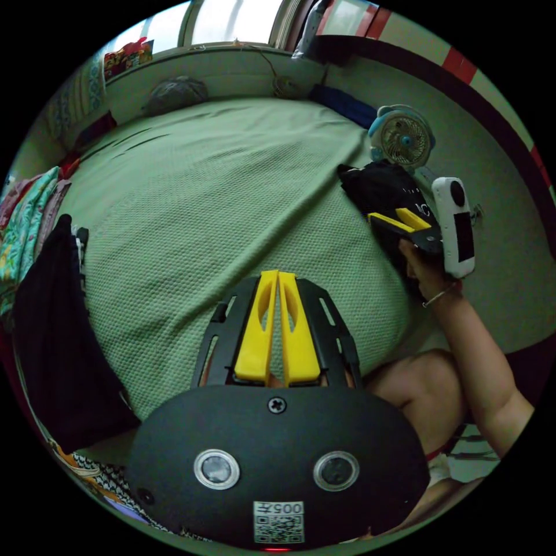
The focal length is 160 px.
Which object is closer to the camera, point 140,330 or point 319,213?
point 140,330

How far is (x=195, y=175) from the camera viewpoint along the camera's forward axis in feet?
0.81

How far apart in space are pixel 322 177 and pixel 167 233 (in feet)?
0.99

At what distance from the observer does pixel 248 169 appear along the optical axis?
0.892 ft

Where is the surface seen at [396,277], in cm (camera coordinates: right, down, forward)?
(21.1, -1.0, 25.2)

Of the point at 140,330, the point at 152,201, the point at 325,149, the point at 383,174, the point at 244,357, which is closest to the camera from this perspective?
the point at 244,357

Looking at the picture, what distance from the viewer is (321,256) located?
238 millimetres

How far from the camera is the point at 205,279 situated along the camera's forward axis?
19.5 cm

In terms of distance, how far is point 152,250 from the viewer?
0.19 meters

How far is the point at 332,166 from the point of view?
0.30 meters

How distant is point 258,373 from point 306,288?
0.06m

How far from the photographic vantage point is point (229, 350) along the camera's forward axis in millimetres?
69

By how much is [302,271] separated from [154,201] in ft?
0.92

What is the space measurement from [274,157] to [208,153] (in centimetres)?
15.4

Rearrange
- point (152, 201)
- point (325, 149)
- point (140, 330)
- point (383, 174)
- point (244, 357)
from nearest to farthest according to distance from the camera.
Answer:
point (244, 357)
point (140, 330)
point (152, 201)
point (383, 174)
point (325, 149)

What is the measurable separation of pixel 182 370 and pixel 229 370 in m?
0.15

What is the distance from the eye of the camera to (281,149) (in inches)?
12.33

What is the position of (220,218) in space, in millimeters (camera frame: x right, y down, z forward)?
(-91, -98, 226)

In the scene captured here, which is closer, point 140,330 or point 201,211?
point 140,330

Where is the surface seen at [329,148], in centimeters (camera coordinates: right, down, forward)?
(14.1, -38.8, 36.2)

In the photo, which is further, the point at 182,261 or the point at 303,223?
the point at 303,223

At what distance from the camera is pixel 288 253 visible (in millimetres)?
230

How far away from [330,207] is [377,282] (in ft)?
0.51
